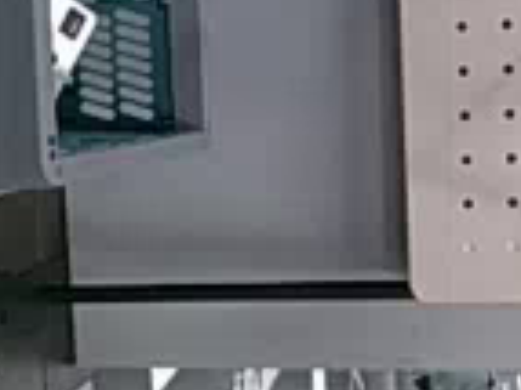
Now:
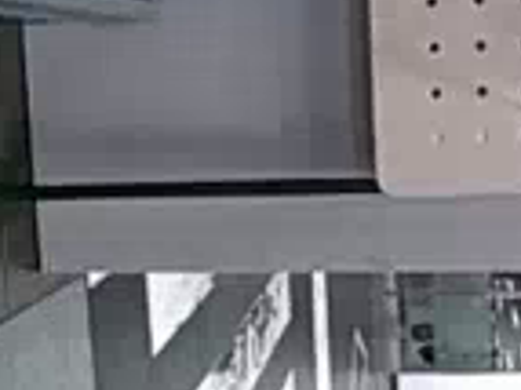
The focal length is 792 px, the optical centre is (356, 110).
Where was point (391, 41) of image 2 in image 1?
[425, 154]
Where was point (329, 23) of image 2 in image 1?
[362, 130]
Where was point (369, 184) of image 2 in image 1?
[400, 287]
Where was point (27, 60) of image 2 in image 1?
hidden
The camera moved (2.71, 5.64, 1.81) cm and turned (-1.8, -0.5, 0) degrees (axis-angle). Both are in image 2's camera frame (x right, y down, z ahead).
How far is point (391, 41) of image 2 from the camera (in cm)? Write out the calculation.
In image 1: (425, 154)
Lens distortion: small
Corrected for the turn = (425, 154) rotated by (1.8, 0.5, 0) degrees = (432, 129)
Shift in y = 129 - 41 = 88 px
Pixels from centre = 129 - 110 = 19 px
Depth = (focal length · move down - pixels from centre · move ahead) / shift = (792 · 5.64 - 19 · 1.81) / 88 = (4466.88 - 34.39) / 88 = 4432.49 / 88 = 50.4 cm
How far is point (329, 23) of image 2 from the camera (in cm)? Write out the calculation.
In image 1: (362, 130)
Lens distortion: small
Corrected for the turn = (362, 130) rotated by (1.8, 0.5, 0) degrees = (369, 105)
Shift in y = 105 - 23 = 82 px
Pixels from centre = 105 - 110 = -5 px
Depth = (focal length · move down - pixels from centre · move ahead) / shift = (792 · 5.64 - (-5) · 1.81) / 82 = (4466.88 - (-9.05)) / 82 = 4475.93 / 82 = 54.6 cm
